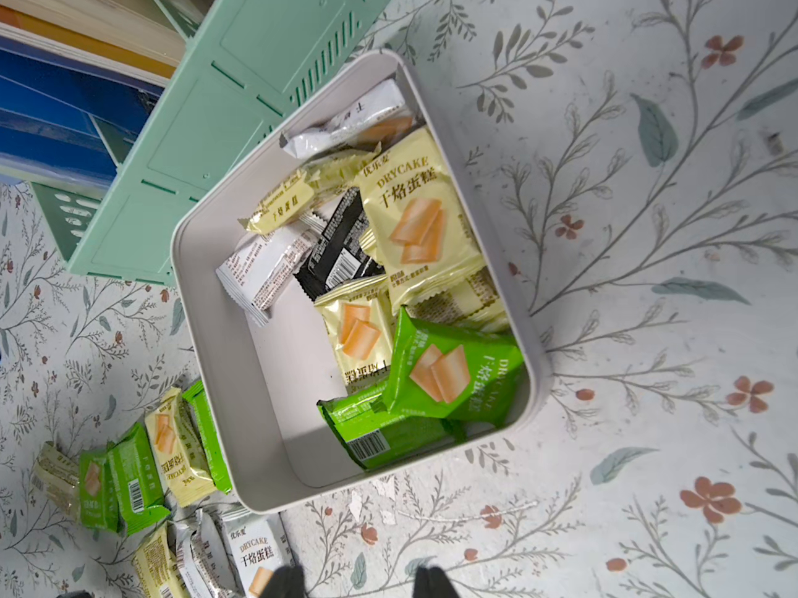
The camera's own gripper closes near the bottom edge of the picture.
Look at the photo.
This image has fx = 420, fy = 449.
Question: Gripper-to-black packet at (x=337, y=262) alignment offset, please. (in cm) No need to be exact. Count right and down as positive.
Answer: [-2, -2]

Question: Would a 50 centimeters advance of the TCP along its approach vector fall short of the storage box at (x=271, y=370)? Write 1 for yes and 0 for no.
Answer: 0

Question: fingertips to the black packet at (x=337, y=262), forward component along the gripper's axis only (cm)? No need to be exact.
Answer: 19

Question: how far forward along the gripper's axis is the green packet at (x=456, y=372) relative to the finger tips
(in cm) No need to be exact.
Answer: 12

